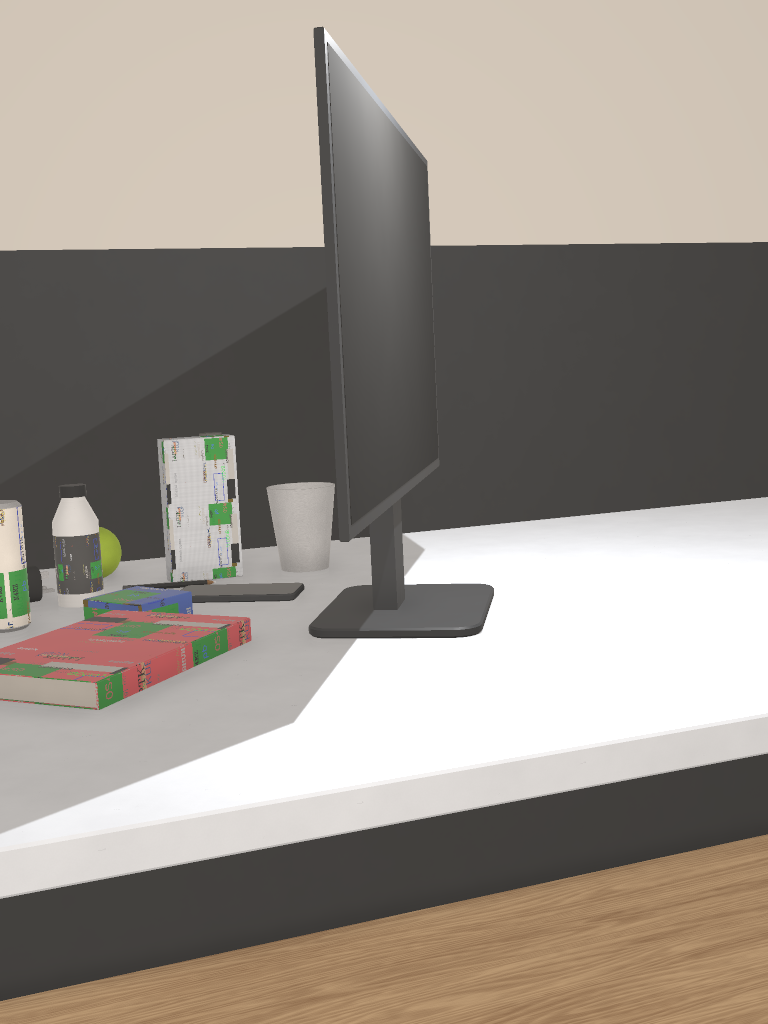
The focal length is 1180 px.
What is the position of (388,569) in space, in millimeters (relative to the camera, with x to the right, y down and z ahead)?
(5, 58, 1196)

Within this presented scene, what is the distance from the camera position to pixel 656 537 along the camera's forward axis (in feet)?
5.403

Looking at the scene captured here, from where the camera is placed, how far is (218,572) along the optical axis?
4.850 ft

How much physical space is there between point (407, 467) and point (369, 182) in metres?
0.310

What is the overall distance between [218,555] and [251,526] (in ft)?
1.289

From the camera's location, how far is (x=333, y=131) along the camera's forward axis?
0.885 metres

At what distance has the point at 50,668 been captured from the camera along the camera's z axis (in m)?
0.973

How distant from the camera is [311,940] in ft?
6.407

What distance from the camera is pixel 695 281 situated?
210.5cm

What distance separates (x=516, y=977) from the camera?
1.807 meters

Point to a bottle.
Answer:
(76, 548)

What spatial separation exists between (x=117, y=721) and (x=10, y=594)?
380mm

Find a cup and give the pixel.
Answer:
(302, 524)

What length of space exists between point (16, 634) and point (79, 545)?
15.2cm

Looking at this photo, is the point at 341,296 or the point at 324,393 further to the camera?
the point at 324,393

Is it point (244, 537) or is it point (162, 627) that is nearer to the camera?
point (162, 627)

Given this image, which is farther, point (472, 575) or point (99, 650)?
point (472, 575)

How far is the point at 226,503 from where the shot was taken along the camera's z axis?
4.833 ft

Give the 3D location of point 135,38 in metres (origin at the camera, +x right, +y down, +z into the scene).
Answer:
(-0.826, -1.573, 3.919)
